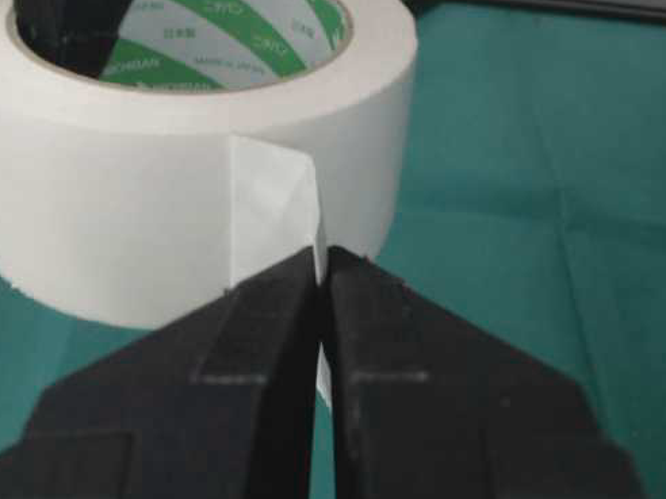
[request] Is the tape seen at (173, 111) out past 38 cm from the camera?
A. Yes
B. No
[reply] B. No
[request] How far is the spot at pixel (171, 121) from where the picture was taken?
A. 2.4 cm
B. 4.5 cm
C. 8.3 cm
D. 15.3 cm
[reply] D. 15.3 cm
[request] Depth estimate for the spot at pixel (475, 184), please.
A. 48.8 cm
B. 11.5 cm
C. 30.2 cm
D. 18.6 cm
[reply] A. 48.8 cm
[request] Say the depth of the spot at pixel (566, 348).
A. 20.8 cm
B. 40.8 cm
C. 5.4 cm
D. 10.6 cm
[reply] B. 40.8 cm
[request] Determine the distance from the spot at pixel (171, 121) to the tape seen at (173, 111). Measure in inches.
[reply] 0.1 in
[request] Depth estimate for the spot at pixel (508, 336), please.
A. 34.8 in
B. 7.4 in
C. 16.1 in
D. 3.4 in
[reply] C. 16.1 in
